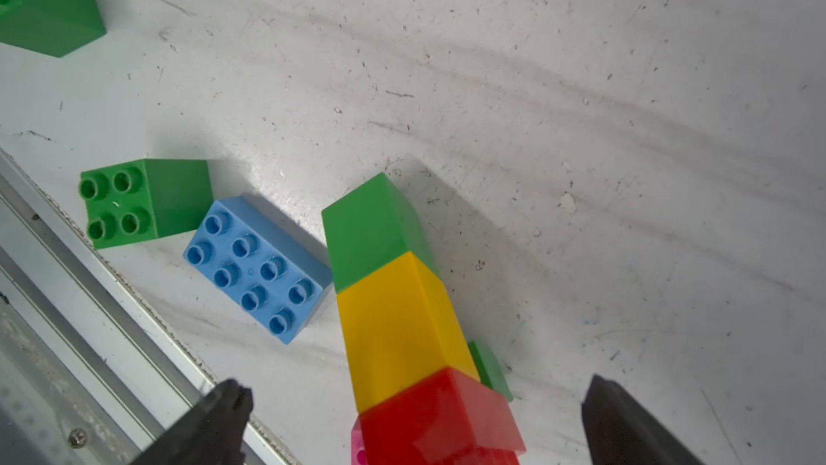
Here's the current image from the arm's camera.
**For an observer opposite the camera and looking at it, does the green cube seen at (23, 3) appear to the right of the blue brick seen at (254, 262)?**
Yes.

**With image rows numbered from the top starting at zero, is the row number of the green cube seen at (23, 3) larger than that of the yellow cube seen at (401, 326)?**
No.

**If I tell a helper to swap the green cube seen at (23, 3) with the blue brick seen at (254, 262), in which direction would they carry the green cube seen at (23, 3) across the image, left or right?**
Right.

